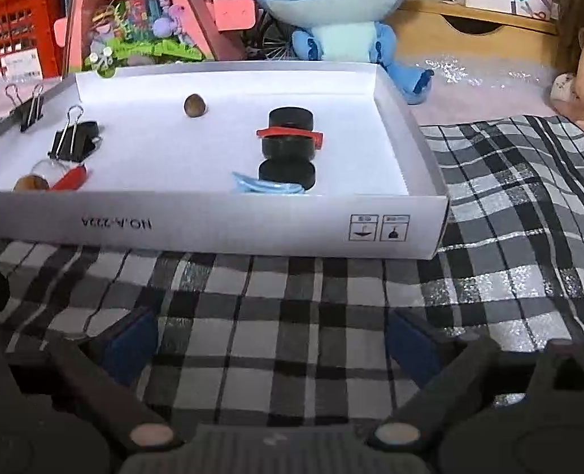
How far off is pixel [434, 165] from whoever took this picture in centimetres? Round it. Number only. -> 20
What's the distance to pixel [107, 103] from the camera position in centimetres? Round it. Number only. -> 35
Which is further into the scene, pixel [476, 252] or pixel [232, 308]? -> pixel [476, 252]
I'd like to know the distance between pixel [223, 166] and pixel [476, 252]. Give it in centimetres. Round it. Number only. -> 16
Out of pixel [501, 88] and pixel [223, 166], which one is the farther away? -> pixel [501, 88]
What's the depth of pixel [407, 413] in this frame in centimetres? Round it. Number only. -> 6
